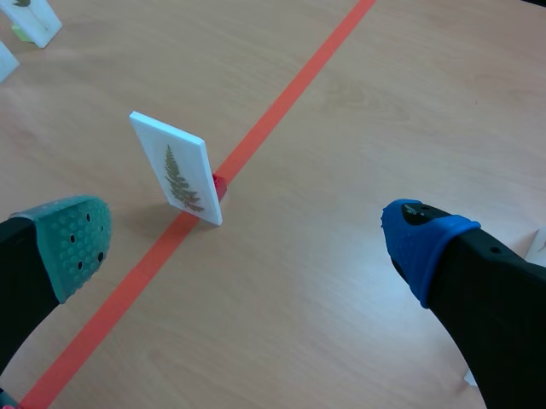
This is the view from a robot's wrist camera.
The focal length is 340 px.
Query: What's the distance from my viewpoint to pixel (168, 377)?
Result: The depth is 256 mm.
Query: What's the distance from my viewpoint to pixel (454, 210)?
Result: The depth is 321 mm.
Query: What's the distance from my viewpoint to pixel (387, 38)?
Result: The depth is 438 mm.
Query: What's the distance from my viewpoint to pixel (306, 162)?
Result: The depth is 349 mm.
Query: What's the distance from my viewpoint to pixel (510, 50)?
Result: The depth is 424 mm.
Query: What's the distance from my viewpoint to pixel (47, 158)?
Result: The depth is 351 mm.
